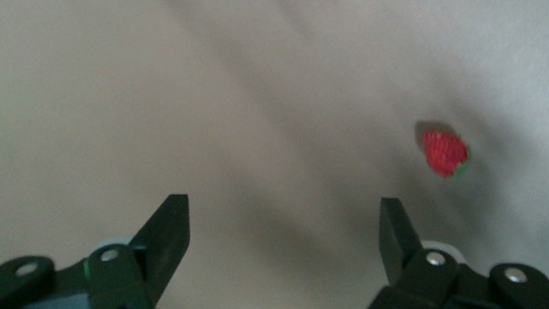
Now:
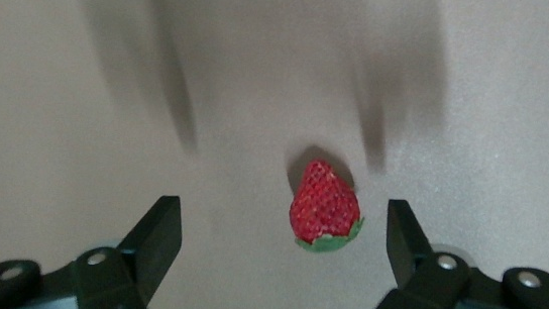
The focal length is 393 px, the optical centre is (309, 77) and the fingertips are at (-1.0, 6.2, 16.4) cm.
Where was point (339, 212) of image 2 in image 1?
[456, 150]
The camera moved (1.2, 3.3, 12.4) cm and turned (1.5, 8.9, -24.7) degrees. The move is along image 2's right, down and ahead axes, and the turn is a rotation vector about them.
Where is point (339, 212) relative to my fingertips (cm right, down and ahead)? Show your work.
Match in image 1: (456, 150)
Lens distortion: small, but the shift is too small to rely on once the turn is undone
Depth ≈ 15.9 cm
Right of the camera = (x - centre x) × depth / focal length = (339 - 309) × 15.9 / 393 = 1.2 cm
Down from the camera = (y - centre y) × depth / focal length = (212 - 77) × 15.9 / 393 = 5.5 cm
Offset = (right, down, depth) - fingertips = (1.2, 5.5, 15.9) - (-1.0, 6.2, 16.4) = (2.2, -0.7, -0.5) cm
Between the fingers? maybe
